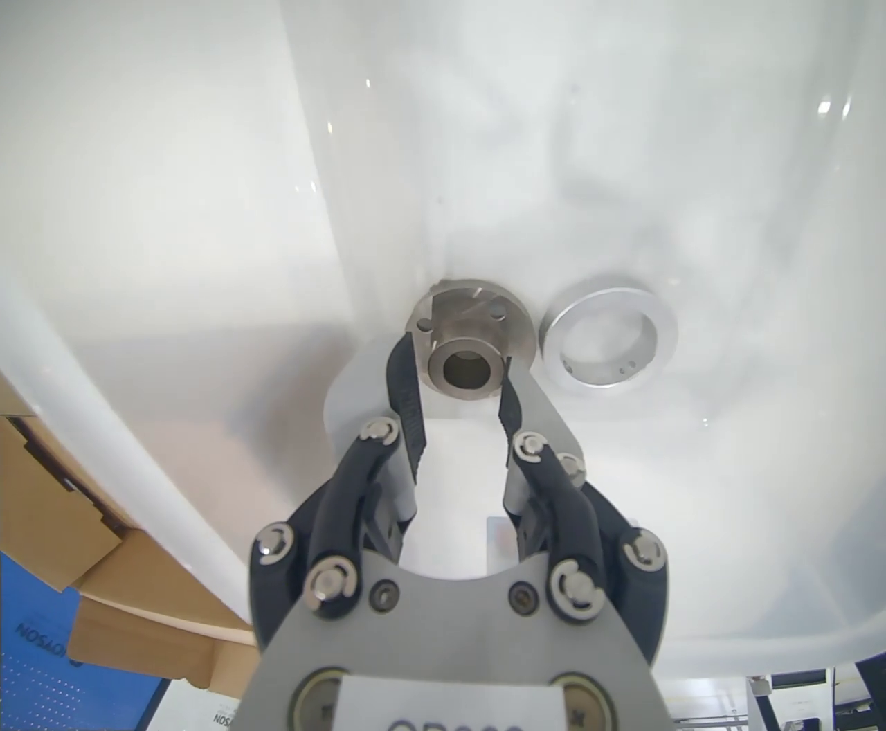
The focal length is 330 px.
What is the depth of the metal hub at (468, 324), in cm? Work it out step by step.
Actual size ≈ 4.9 cm
Opposite edges: (455, 280), (490, 396)
Apparent size = √((490 - 455)² + (396 - 280)²) = 121 px
Depth = focal length × actual size / apparent size = 330 × 4.9 / 121 = 13.4 cm
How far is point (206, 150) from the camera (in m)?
0.114
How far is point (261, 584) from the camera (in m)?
0.066
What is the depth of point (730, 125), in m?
0.093
